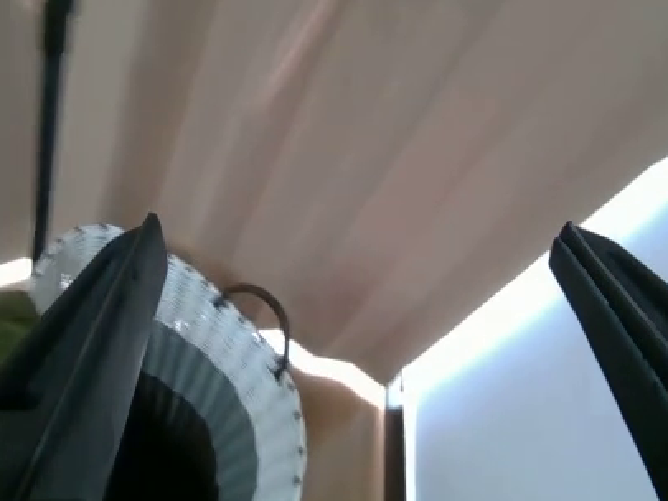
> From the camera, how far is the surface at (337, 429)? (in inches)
The surface at (337, 429) sits about 49.5 inches away.
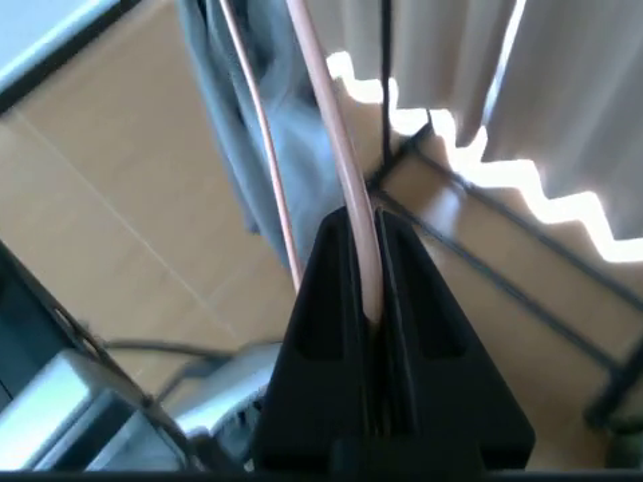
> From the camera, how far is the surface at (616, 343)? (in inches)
The surface at (616, 343) sits about 37.6 inches away.
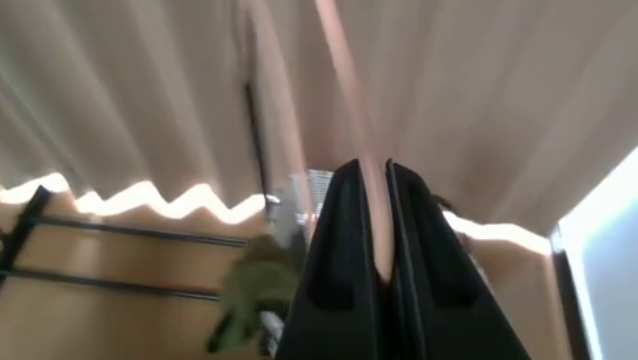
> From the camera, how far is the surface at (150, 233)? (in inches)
The surface at (150, 233) sits about 49.3 inches away.
